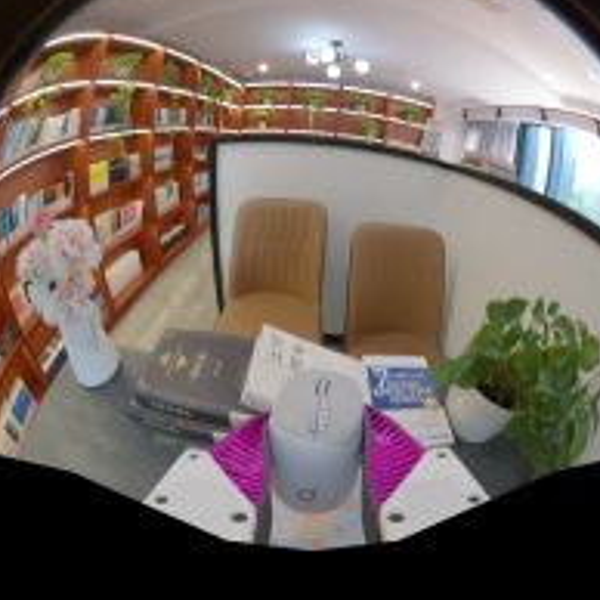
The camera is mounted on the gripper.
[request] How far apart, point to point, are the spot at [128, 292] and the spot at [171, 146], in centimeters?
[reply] My estimate is 149 cm.
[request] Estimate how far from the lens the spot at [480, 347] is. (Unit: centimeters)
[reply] Depth: 28 cm.
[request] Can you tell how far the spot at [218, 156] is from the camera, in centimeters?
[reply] The depth is 113 cm.
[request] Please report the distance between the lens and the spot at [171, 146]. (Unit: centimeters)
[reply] The depth is 215 cm.
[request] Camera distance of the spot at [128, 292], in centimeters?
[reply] Its depth is about 189 cm.
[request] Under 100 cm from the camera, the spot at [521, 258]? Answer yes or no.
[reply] Yes.
